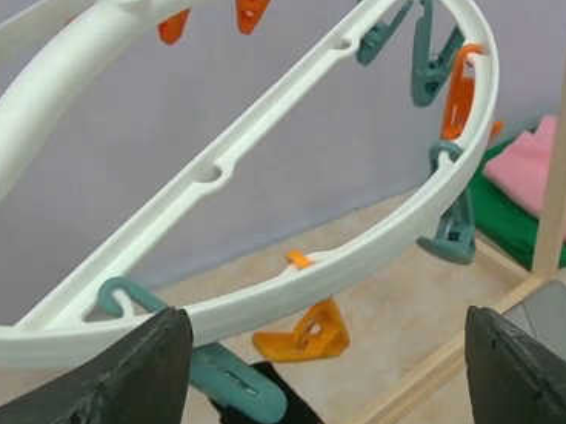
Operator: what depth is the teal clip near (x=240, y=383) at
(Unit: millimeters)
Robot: Roughly 218 millimeters from the viewpoint.
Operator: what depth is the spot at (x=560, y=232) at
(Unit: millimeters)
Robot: Roughly 651 millimeters from the viewpoint.
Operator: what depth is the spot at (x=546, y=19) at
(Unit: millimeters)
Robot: Roughly 844 millimeters from the viewpoint.
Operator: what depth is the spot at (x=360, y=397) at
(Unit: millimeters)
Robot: Roughly 672 millimeters from the viewpoint.
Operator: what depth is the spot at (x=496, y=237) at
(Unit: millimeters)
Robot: Roughly 794 millimeters from the viewpoint.
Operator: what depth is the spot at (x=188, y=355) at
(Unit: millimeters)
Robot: Roughly 144 millimeters from the viewpoint.
